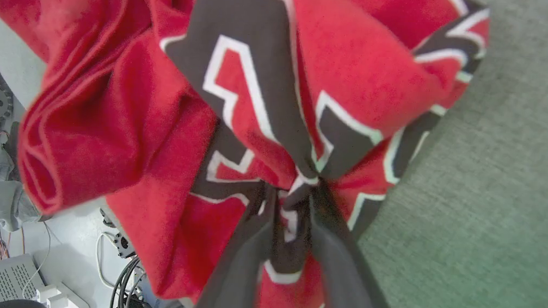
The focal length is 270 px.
In this image, the depth of the garment at x=300, y=61 is roughly 2.7in.
The segment joining pixel x=333, y=192 and the garment at x=300, y=61 has a length of 1.6in.
The range from the camera to pixel x=485, y=96 is 2.8in.
Looking through the camera, pixel x=333, y=192 is about 3.4in away.
